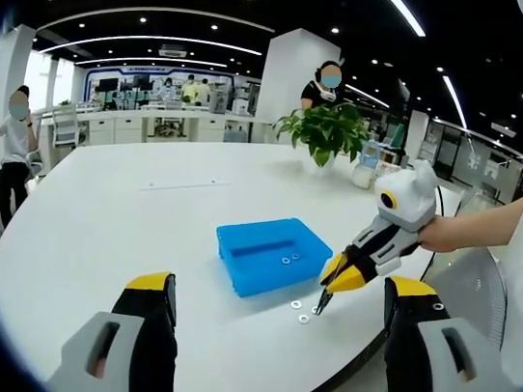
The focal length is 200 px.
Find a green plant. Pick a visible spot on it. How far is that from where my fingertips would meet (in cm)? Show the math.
Where the fingertips would meet: at (288, 273), depth ≈ 11.6 cm
Green plant: at (330, 130), depth ≈ 72.0 cm
Forward = object depth - fingertip depth = 72.0 - 11.6 = 60.4 cm
Right of the fingertips ≈ 17.0 cm
Down from the fingertips ≈ -23.2 cm
Total distance = √(forward² + right² + down²) = √(60.4² + 17.0² + (-23.2)²) = 66.9 cm
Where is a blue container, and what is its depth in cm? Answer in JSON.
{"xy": [267, 256], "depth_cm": 35.4}
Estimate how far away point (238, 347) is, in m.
0.18
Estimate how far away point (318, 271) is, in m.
0.32
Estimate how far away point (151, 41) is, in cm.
328.9
